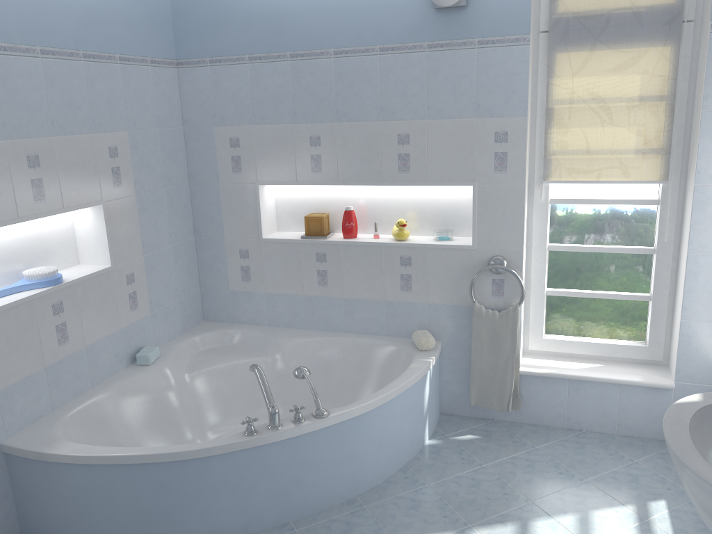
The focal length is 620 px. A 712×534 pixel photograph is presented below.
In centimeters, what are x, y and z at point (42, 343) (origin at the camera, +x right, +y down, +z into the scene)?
(-140, 34, 275)

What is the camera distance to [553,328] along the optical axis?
11.4 ft

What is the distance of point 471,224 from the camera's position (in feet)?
11.3

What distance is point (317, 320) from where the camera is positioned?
3706 mm

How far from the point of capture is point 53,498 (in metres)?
2.54

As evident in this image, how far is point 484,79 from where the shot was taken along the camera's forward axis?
3058 mm

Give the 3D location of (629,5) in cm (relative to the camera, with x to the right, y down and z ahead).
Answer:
(130, -124, 293)

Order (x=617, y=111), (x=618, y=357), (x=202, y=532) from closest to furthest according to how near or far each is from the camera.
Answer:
1. (x=202, y=532)
2. (x=617, y=111)
3. (x=618, y=357)

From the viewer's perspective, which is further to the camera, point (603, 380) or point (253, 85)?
point (253, 85)

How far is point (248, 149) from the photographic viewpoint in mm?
3569

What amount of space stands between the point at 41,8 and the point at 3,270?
1.16 m

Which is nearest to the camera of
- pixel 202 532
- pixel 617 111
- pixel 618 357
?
pixel 202 532

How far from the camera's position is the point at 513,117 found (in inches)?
120

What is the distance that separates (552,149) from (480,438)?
1571mm

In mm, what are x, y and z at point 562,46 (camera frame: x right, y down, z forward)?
(1028, -1097, 3063)

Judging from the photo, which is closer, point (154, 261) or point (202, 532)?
point (202, 532)

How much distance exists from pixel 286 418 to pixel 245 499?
1.21 feet

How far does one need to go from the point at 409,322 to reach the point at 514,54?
1.51 m

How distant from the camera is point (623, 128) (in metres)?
3.07

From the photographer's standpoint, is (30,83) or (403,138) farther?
(403,138)

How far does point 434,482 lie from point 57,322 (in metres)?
1.91

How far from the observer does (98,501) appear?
2.51m

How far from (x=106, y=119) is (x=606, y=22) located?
2.49 metres
